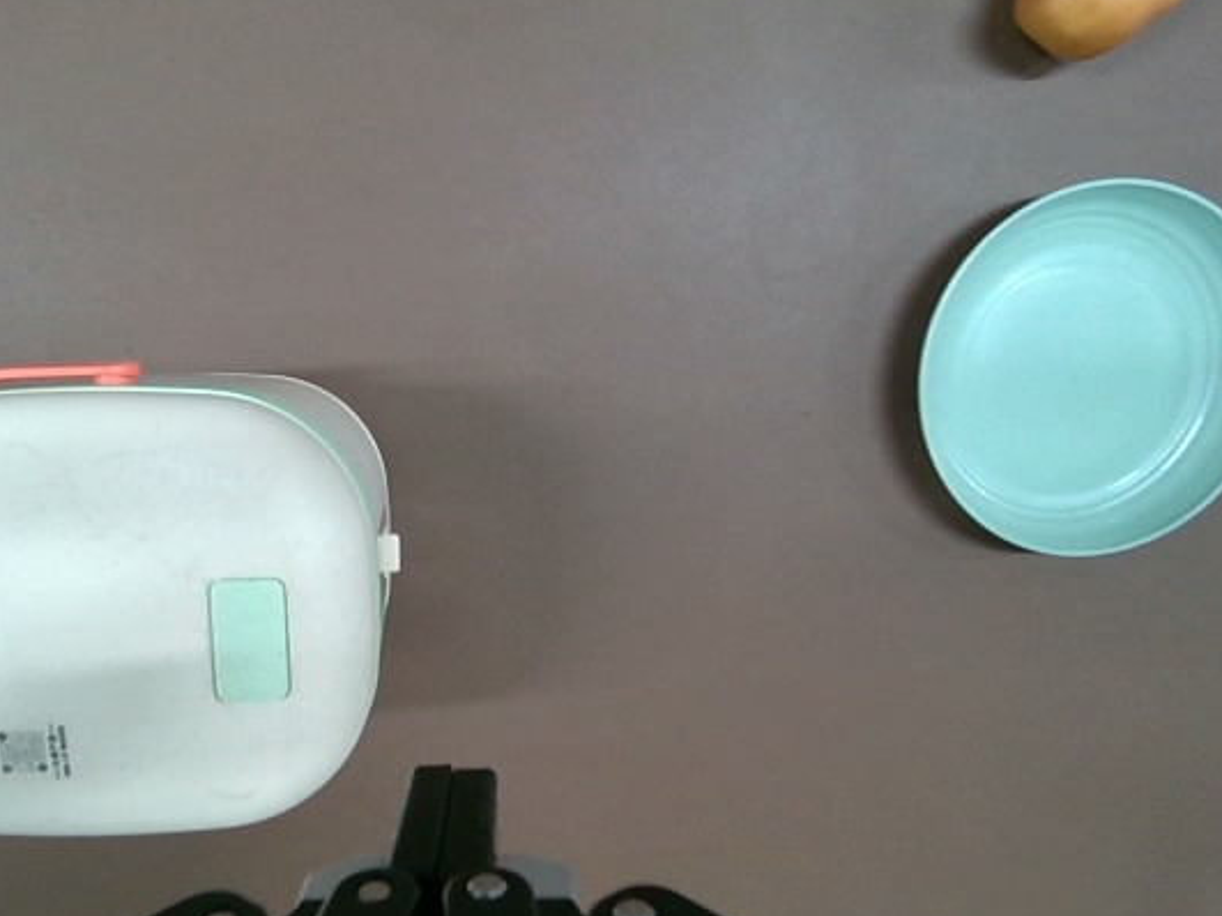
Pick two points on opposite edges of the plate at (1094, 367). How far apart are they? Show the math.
True size ≈ 19.8 cm
Edges: (1080, 185), (1080, 555)
Size in pixels = 555 - 185 = 370 px
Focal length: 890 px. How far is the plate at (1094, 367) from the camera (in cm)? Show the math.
Distance from the camera = focal length * true size / size in pixels = 890 * 19.8 / 370 = 47.6 cm
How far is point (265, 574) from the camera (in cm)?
29.6
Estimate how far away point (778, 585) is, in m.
0.502
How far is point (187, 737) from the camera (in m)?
0.303
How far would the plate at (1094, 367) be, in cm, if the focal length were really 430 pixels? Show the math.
Distance from the camera = focal length * true size / size in pixels = 430 * 19.8 / 370 = 23.0 cm
